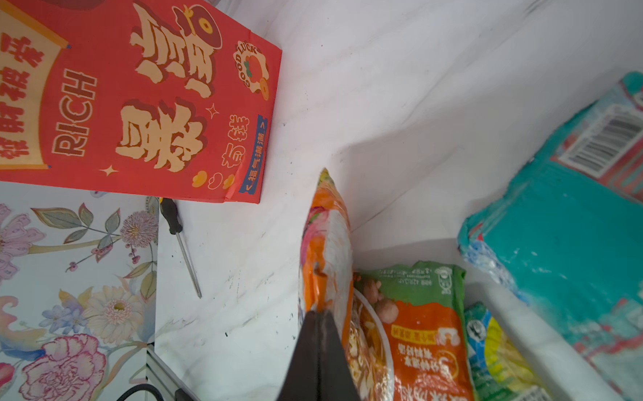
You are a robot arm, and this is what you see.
### how far behind point x=601, y=137, depth-wise, is point x=86, y=360? No need to be exact.
Around 17 inches deeper.

### How far from point x=366, y=140 is point x=86, y=360? No need to be exact.
The distance is about 31 inches.

### How far is point x=381, y=253 to point x=414, y=280? No need to be exact.
It's about 2 inches.

### Depth reading at point x=381, y=253? No need to be exact.
The camera is 9 inches from point x=381, y=253.

### For this image, determine the depth of point x=366, y=140. No need to be exact.
Approximately 10 inches.

### Distance from camera to point x=414, y=280: does it exceed 4 inches? Write 1 for yes and 0 for no.
1

### Which one is closer up, point x=187, y=147 or point x=46, y=36?
Point x=46, y=36, by the look of it.

### Kindly provide the distance between point x=601, y=137 and point x=46, y=36. No need to be exact.
Roughly 13 inches.

